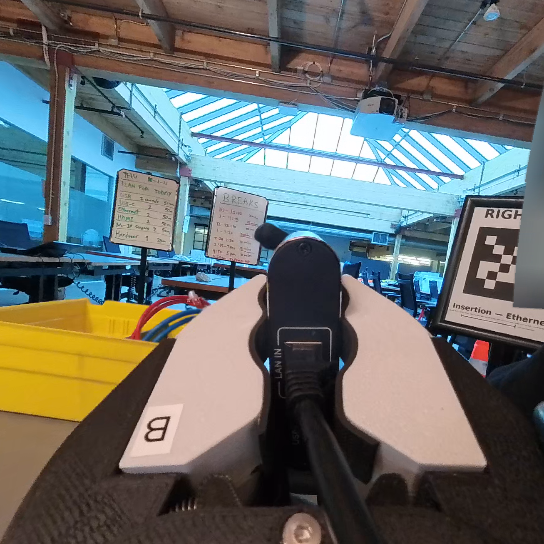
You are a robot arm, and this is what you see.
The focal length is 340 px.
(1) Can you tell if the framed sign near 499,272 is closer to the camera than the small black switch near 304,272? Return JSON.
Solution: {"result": false}
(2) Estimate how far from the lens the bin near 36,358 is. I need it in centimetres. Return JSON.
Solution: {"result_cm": 37.4}
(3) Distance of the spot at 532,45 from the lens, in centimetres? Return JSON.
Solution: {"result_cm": 310.8}
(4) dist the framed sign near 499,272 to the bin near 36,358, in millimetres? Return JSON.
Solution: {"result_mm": 775}
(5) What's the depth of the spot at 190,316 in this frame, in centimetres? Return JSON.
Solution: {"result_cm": 46.6}
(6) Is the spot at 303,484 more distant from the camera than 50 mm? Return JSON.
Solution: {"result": true}
